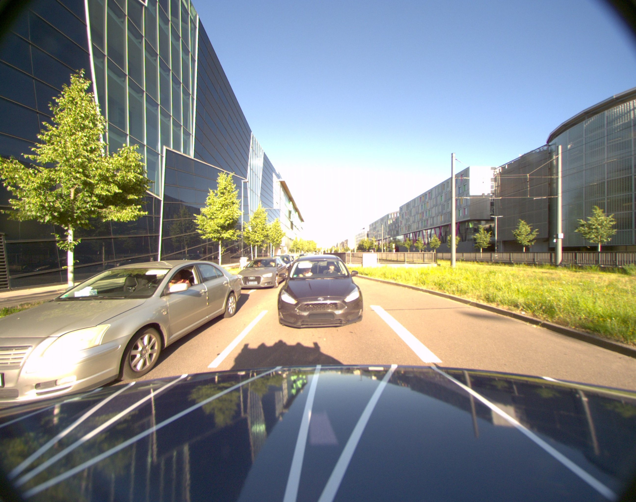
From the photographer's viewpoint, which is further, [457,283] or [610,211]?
[610,211]

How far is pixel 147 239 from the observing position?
15386mm

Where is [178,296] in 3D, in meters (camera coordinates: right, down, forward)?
(-2.17, 0.67, 3.45)

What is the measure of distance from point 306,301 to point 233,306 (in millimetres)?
2473

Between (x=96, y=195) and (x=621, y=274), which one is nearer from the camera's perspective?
(x=96, y=195)

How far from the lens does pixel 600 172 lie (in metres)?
35.7

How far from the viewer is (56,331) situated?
2.48 m

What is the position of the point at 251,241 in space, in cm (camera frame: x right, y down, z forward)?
(-802, -145, 2629)

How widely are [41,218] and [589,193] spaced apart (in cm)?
6135

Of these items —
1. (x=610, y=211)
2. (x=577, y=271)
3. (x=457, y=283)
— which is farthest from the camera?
(x=610, y=211)

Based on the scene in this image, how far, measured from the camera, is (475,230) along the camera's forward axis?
69.7 metres

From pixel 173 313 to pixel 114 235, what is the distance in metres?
13.6

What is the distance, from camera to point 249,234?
26.0m

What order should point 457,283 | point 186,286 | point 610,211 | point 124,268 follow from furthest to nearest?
point 610,211, point 124,268, point 457,283, point 186,286

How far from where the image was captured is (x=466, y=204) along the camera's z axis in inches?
2741

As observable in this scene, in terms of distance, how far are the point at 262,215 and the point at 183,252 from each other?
9.83 meters

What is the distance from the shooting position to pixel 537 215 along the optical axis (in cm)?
4678

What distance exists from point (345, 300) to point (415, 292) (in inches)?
212

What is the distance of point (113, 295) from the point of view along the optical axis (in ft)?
13.2

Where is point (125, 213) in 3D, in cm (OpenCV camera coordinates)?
(-646, -133, 746)

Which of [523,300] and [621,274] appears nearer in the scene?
[523,300]

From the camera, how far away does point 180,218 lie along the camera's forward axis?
62.4 feet

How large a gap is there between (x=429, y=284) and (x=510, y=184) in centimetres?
6264
